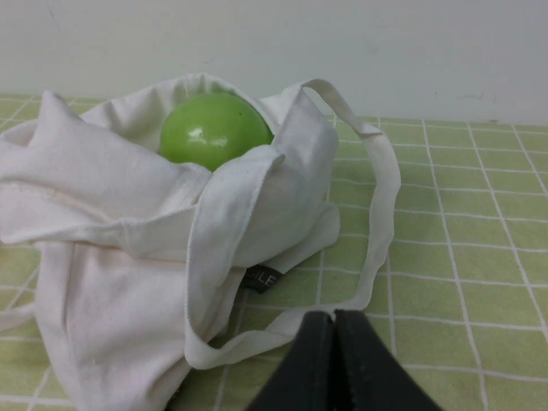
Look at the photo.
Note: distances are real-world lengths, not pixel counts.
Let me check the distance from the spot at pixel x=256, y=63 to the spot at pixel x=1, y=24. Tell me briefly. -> About 25.9 cm.
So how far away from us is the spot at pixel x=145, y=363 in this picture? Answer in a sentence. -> Its depth is about 24.5 cm.
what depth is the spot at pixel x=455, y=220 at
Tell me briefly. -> About 42.0 cm from the camera.
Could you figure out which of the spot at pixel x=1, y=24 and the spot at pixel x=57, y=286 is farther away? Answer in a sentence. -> I'd go with the spot at pixel x=1, y=24.
